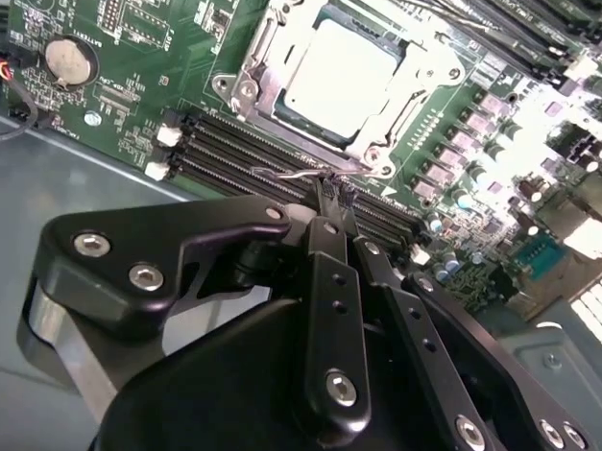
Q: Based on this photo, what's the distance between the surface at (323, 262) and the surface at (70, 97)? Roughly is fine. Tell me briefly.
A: Somewhere around 16 cm.
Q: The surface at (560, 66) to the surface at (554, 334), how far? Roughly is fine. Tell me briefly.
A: Roughly 13 cm in a straight line.
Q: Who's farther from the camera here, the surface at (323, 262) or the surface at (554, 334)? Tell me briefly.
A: It's the surface at (554, 334).
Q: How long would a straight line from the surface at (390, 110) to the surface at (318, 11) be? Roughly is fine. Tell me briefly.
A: About 5 cm apart.
